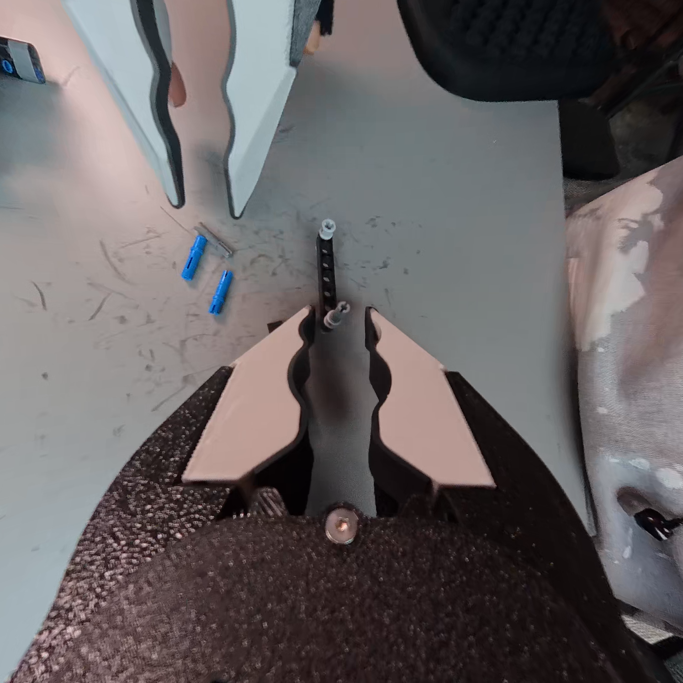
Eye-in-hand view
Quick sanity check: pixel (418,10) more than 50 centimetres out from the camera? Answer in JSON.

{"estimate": false}

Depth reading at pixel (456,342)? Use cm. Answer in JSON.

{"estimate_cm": 17.5}

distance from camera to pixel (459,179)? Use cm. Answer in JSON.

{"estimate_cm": 19.8}

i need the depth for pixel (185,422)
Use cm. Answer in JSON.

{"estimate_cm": 7.6}

